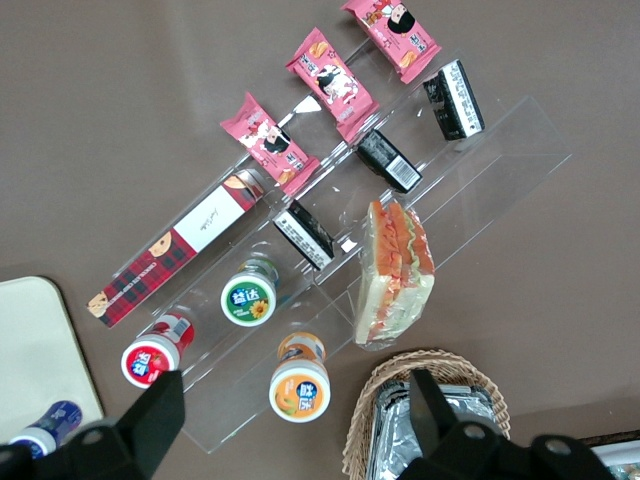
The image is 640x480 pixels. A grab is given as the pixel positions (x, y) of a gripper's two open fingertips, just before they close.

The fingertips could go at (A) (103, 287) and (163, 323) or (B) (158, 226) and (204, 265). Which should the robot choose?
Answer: B

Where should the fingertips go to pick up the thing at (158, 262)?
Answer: [[161, 229], [197, 267]]

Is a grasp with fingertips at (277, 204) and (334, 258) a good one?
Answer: No

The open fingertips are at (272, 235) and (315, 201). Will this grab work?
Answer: Yes

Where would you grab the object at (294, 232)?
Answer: [[288, 249], [325, 215]]

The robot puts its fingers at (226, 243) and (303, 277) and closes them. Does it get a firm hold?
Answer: No

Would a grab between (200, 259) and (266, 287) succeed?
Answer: No

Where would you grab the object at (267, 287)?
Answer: [[220, 276], [284, 306]]

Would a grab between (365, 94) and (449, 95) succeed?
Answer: No

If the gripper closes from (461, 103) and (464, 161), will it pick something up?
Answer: No

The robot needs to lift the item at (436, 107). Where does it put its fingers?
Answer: [[411, 108], [493, 115]]

